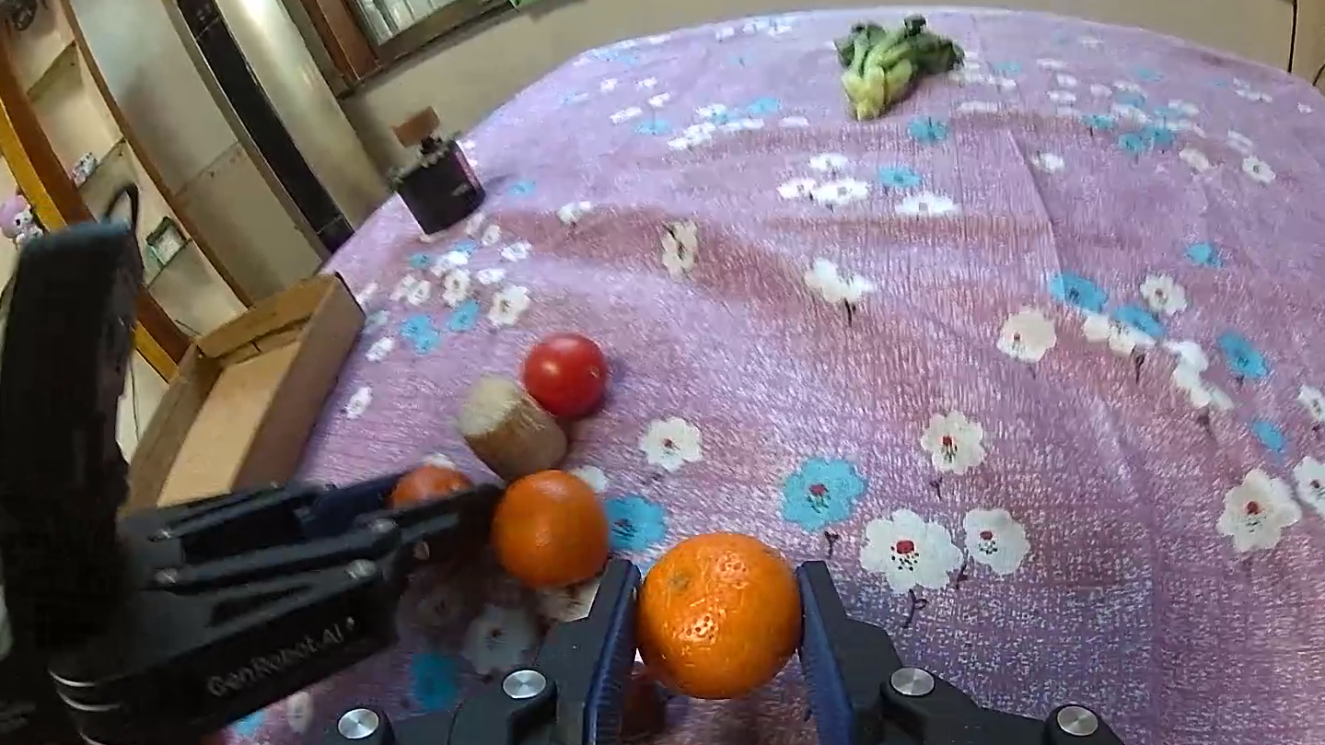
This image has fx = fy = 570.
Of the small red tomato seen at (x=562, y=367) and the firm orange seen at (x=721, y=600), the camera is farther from the small red tomato.
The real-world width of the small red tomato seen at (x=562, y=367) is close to 3.0 cm.
